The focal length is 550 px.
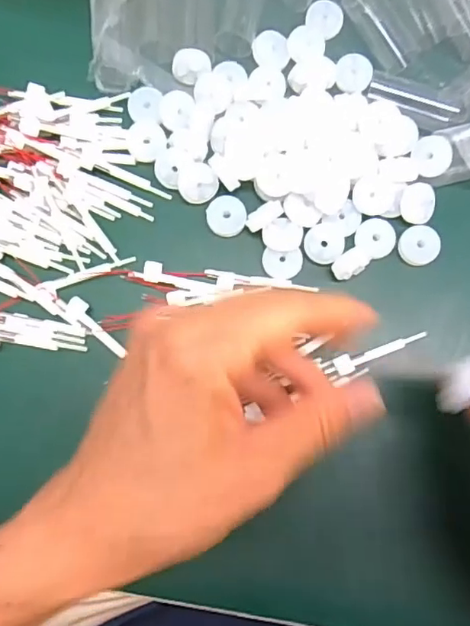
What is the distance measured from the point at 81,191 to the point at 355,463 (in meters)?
0.21

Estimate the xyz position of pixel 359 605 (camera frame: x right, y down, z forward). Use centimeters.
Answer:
(6.7, 15.7, 29.9)

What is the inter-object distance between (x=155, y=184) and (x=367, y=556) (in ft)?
0.76

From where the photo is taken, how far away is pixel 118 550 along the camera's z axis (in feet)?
0.59

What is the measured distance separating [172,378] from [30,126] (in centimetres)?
18.7

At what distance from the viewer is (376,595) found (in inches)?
11.75

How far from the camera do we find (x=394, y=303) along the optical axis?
29.1 centimetres

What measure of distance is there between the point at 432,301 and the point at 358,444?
3.56 inches

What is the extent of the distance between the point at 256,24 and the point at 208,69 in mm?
38

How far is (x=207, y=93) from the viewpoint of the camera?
298 mm

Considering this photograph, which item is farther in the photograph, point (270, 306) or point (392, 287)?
point (392, 287)

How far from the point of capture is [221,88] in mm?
298

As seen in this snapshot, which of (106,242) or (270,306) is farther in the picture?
(106,242)

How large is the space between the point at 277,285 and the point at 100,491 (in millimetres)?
146

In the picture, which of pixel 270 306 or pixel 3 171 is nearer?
pixel 270 306

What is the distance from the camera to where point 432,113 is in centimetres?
30.0

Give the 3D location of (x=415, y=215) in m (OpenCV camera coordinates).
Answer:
(0.096, -0.052, 0.291)

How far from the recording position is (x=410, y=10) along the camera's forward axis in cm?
30.5

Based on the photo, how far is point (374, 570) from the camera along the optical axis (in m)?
0.30

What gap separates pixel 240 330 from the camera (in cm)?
18.0

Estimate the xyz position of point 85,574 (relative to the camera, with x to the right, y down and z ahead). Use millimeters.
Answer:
(-48, 84, 182)
